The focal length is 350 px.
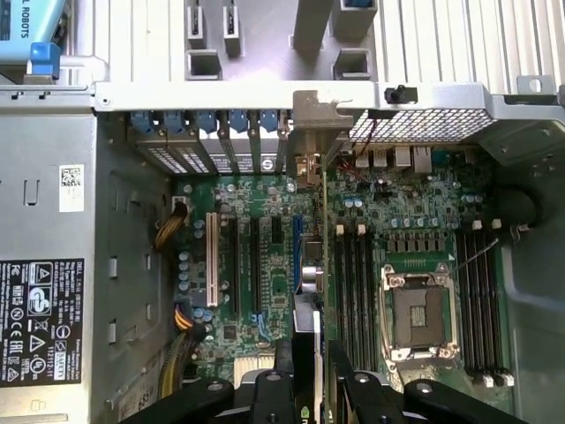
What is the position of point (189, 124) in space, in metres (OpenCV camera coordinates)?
(-0.062, -0.061, 0.231)

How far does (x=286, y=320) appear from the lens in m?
0.33

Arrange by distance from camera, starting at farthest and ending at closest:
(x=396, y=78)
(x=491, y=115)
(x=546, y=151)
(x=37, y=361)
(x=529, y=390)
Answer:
(x=396, y=78)
(x=529, y=390)
(x=546, y=151)
(x=491, y=115)
(x=37, y=361)

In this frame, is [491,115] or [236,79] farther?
[236,79]

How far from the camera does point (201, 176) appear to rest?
0.34 meters

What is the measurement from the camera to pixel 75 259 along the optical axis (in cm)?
18.4

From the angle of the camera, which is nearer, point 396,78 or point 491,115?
point 491,115

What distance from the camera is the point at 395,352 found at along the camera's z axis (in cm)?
33.0

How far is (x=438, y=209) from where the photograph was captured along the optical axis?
35.1cm

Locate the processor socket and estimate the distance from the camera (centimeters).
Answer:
(423,313), 33.9 centimeters

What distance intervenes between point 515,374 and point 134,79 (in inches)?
19.27

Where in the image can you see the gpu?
(324,265)

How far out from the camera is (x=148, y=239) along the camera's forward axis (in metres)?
0.28

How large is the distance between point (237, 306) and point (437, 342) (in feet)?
0.65

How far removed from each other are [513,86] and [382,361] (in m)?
0.25

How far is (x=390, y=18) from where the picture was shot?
0.40 metres

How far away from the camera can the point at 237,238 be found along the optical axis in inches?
12.99

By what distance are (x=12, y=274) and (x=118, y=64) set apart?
0.28 meters

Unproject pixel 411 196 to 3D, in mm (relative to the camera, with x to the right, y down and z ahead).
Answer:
(130, -20, 347)
